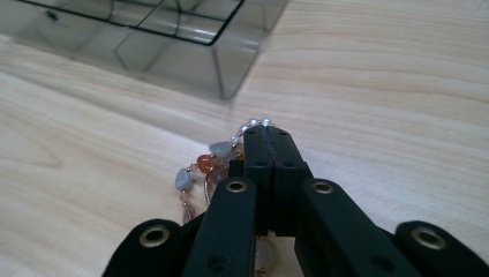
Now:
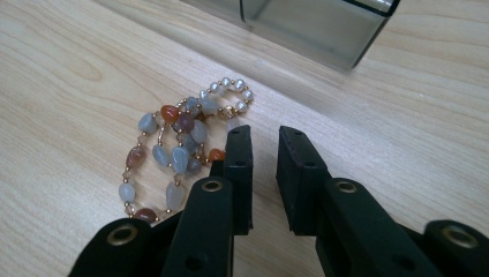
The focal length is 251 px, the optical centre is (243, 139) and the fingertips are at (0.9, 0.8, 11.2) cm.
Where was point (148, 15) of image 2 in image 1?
[52, 78]
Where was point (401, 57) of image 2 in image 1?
[276, 85]
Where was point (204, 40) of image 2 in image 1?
[99, 93]
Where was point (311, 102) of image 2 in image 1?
[193, 134]
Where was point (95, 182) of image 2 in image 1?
out of view
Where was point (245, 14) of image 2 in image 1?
[129, 66]
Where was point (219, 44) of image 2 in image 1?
[113, 95]
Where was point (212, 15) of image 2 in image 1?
[110, 72]
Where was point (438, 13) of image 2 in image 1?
[306, 47]
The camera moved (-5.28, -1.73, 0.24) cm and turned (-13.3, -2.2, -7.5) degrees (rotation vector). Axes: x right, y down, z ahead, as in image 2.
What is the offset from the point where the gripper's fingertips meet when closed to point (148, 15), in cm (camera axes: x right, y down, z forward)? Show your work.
In image 1: (52, 78)
Lens distortion: small
With the camera's turn undone = (52, 78) rotated by (13.3, 2.2, 7.5) degrees = (63, -12)
Parallax in x = 63 − 148 = -85 px
Pixels from centre = 63 − 243 = -180 px
Depth = (focal length × move right − pixels from centre × move ahead) / parallax = (251 × (-5.28) − (-180) × 0.24) / (-85) = (-1325.28 − (-43.2)) / (-85) = -1282.08 / (-85) = 15.1 cm
Right of the camera = (x − centre x) × depth / focal length = (148 − 243) × 15.1 / 251 = -5.7 cm
Down from the camera = (y − centre y) × depth / focal length = (15 − 139) × 15.1 / 251 = -7.5 cm
From the fingertips = (right, down, depth) − fingertips = (-5.7, -7.5, 15.1) − (0.9, 0.8, 11.2) = (-6.6, -8.3, 3.9) cm
Between the fingers? no
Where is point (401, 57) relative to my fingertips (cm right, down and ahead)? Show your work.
In image 1: (276, 85)
Lens distortion: small
With the camera's turn undone = (276, 85) rotated by (13.3, 2.2, 7.5) degrees = (300, 25)
Parallax in x = 300 − 401 = -101 px
Pixels from centre = 300 − 243 = 57 px
Depth = (focal length × move right − pixels from centre × move ahead) / parallax = (251 × (-5.28) − 57 × 0.24) / (-101) = (-1325.28 − 13.68) / (-101) = -1338.96 / (-101) = 13.3 cm
Right of the camera = (x − centre x) × depth / focal length = (401 − 243) × 13.3 / 251 = 8.4 cm
Down from the camera = (y − centre y) × depth / focal length = (57 − 139) × 13.3 / 251 = -4.3 cm
From the fingertips = (right, down, depth) − fingertips = (8.4, -4.3, 13.3) − (0.9, 0.8, 11.2) = (7.5, -5.1, 2.1) cm
Between the fingers? no
